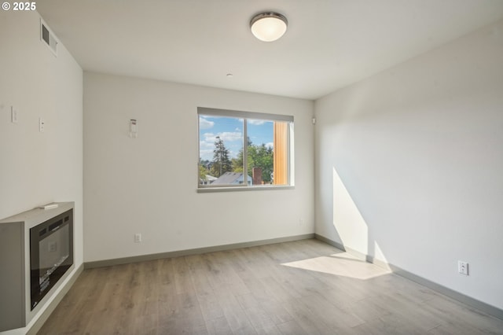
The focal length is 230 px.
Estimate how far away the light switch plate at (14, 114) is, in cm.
166.4
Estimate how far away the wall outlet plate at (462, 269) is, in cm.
234.4
